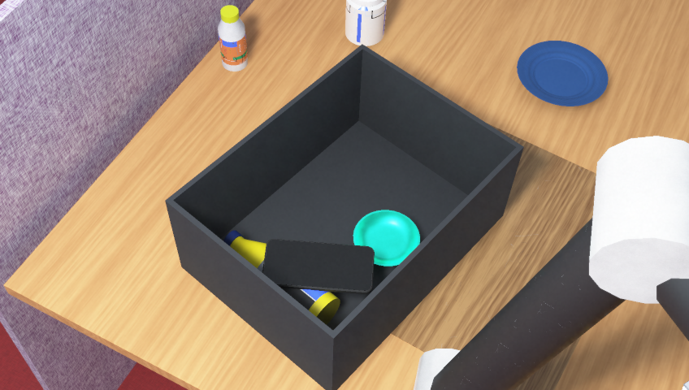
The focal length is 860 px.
### If I'm looking through this camera, how far away is the bowl at (387, 236)?
1.3 m

### Work out which of the phone at (319, 266) and the bottle at (232, 39) is closer to the camera.
the phone

### Measure the plate at (562, 73) to the bottle at (232, 39), straight line.
0.6 m

